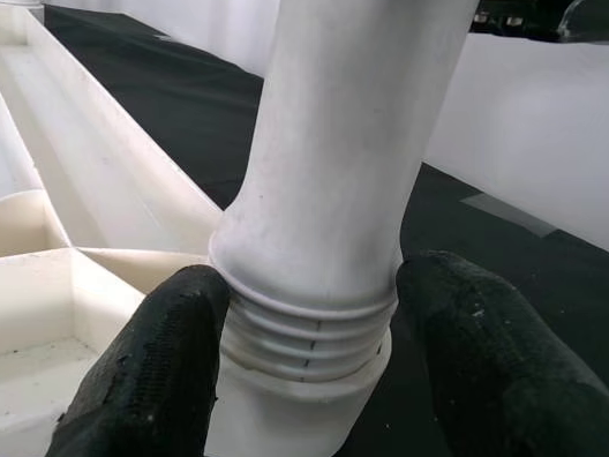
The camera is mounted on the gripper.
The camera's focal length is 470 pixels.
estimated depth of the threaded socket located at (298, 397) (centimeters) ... 11.1
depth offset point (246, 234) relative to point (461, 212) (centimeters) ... -28.3
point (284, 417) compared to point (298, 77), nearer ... point (298, 77)
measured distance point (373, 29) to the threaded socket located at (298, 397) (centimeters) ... 8.1
